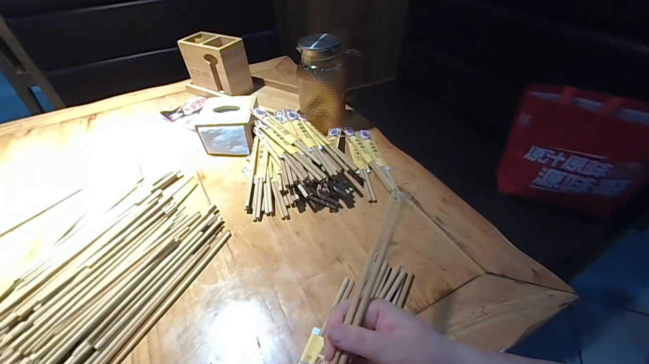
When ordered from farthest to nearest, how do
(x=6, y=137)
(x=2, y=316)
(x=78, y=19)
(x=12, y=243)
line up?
(x=78, y=19) → (x=6, y=137) → (x=12, y=243) → (x=2, y=316)

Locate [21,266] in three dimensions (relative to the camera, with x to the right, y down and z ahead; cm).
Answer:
(-51.7, 14.5, 49.9)

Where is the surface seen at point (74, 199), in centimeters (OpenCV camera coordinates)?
(-52.7, 3.7, 61.5)

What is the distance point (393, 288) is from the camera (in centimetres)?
42.3

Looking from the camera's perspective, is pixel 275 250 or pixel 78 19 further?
pixel 78 19

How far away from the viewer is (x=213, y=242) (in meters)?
0.509

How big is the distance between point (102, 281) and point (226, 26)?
1.649m

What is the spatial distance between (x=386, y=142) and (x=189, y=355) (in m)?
0.559

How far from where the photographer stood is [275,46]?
177.2 centimetres

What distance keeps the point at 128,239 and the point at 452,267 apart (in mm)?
532

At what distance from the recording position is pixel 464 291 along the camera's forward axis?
0.430m

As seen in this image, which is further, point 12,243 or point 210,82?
point 210,82

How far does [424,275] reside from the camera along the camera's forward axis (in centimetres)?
45.2

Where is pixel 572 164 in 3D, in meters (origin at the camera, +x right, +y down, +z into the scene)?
(0.695, -0.048, 0.819)

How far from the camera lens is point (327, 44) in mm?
631

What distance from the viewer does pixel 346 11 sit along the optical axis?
1.559 m

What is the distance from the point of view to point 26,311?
0.406m

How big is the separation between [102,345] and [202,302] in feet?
0.419

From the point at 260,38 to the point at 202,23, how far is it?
324 millimetres

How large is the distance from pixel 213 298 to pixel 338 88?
0.513 meters

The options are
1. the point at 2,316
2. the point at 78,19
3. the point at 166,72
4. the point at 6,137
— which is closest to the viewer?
the point at 2,316

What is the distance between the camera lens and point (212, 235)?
0.517 m

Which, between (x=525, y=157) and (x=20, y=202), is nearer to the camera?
(x=20, y=202)
